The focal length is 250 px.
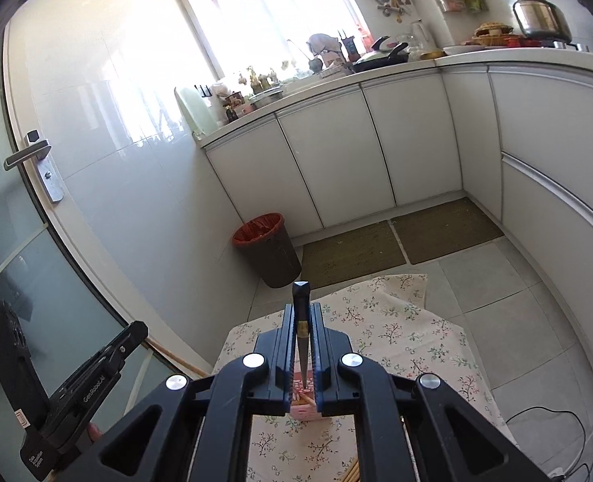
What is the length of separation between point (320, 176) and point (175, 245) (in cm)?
71.9

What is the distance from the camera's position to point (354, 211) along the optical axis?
49.42 inches

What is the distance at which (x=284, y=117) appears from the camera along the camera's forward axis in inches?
39.84

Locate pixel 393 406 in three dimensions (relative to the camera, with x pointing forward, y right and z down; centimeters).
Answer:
(5.4, 2.6, 4.5)

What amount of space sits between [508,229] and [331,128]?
2.878 feet

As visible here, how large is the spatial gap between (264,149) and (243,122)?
6.54 inches

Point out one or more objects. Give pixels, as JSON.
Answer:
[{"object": "dark chopstick", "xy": [301, 331]}]

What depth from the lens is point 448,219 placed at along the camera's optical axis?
1072 mm

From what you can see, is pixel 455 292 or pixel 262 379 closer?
pixel 262 379

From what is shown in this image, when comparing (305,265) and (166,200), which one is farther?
(305,265)

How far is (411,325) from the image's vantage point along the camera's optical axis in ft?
1.567

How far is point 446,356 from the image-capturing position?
1.238 feet

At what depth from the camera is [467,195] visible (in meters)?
1.117

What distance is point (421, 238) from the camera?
1064 millimetres

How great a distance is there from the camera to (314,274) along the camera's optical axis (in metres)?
1.178

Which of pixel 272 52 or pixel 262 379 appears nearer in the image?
pixel 262 379

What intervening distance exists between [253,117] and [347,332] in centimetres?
95.0

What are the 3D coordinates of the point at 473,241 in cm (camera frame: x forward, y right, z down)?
(89.1, 77.0, -0.5)
